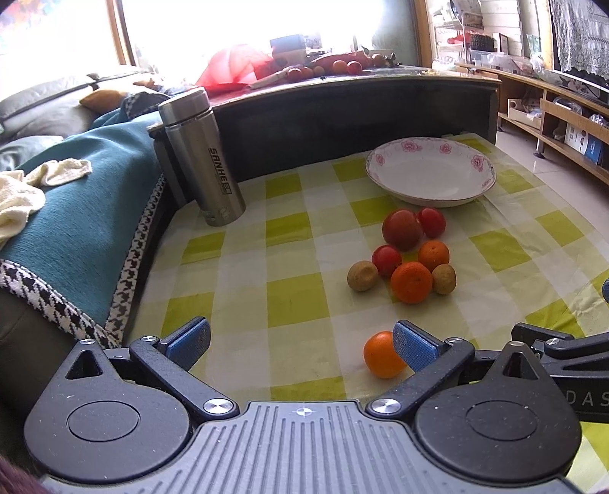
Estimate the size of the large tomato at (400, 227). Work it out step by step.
Real size ≈ 4.2 cm
Opposite edges: (393, 211), (409, 249)
Apparent size = √((409 − 393)² + (249 − 211)²) = 41 px
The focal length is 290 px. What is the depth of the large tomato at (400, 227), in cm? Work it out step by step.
Depth = focal length × real size / apparent size = 290 × 4.2 / 41 = 29.7 cm
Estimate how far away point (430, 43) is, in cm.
199.6
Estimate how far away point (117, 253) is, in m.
0.277
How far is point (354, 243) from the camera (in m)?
0.312
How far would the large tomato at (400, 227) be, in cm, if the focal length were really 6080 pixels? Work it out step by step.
Depth = focal length × real size / apparent size = 6080 × 4.2 / 41 = 622.8 cm
